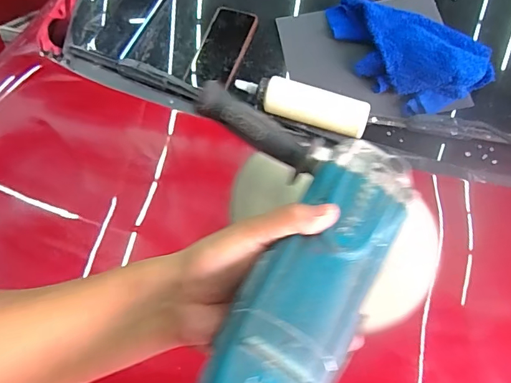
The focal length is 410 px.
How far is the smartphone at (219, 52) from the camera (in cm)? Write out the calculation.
Edges: (233, 9), (197, 87)
True size across the line of sight: about 14.4 cm
Size in the image = sqrt((233 - 197)^2 + (87 - 9)^2) = 86 px
Depth = focal length * true size / size in the image = 410 * 14.4 / 86 = 68.7 cm
